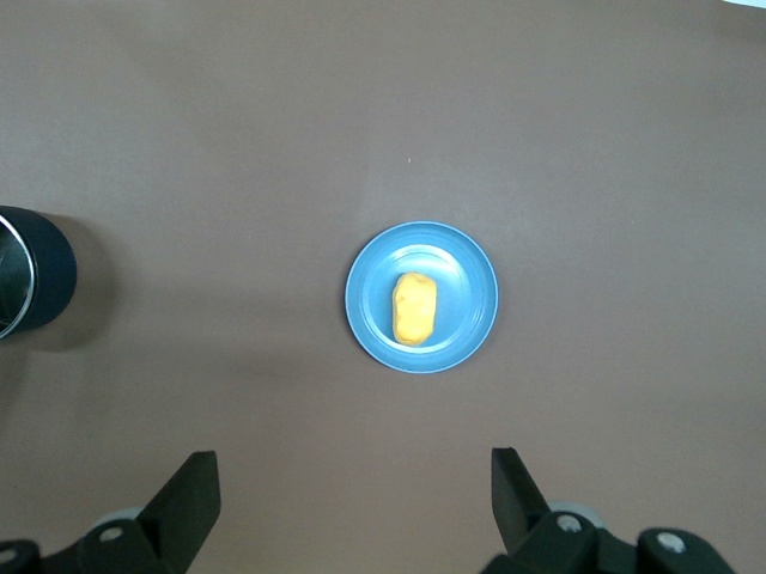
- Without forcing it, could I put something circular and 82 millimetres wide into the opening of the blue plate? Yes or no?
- Yes
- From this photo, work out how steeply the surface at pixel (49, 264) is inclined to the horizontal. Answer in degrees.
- 85 deg
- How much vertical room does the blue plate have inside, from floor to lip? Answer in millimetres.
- 14 millimetres
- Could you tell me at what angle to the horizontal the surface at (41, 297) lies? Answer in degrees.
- 85 deg
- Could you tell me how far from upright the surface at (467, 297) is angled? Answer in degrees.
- 83 deg
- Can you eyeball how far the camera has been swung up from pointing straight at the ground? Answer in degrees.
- 5 deg
